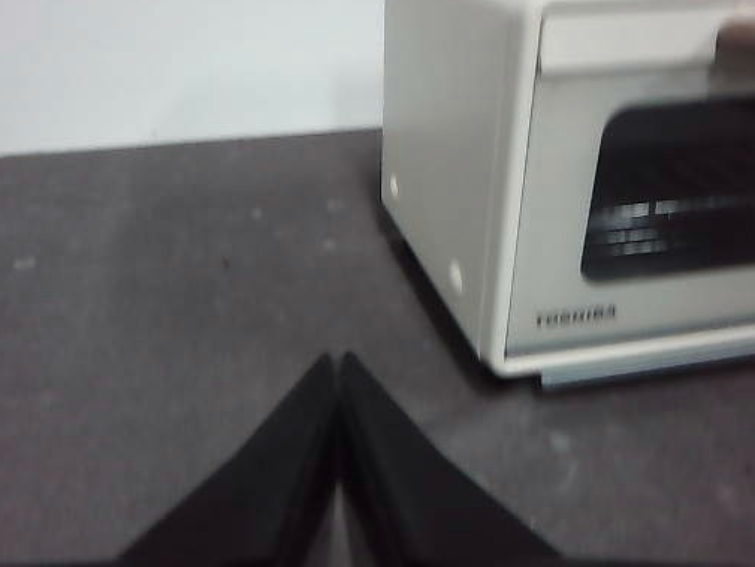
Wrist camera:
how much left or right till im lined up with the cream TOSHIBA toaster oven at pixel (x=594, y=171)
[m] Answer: right 0.106 metres
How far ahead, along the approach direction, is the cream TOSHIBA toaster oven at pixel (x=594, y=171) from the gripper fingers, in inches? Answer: approx. 6.6 inches
